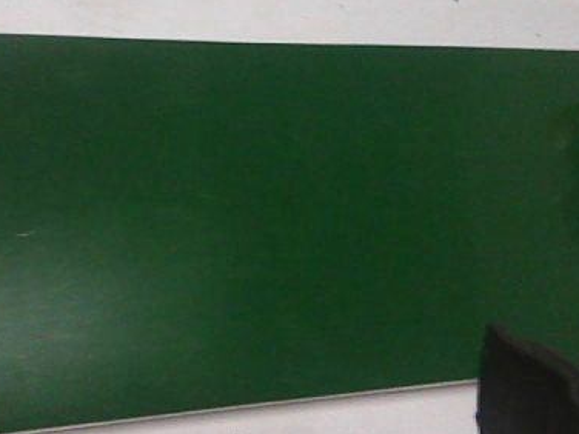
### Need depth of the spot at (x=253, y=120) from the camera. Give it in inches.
12.4

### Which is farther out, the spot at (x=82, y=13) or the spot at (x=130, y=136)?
spot at (x=82, y=13)

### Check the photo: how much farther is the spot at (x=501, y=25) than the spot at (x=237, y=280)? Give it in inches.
6.4

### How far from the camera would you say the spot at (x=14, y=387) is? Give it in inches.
10.0

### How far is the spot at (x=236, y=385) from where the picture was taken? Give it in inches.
11.0

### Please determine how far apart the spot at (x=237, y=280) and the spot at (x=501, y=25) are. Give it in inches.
10.1

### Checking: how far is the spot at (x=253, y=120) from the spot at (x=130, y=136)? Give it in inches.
2.1

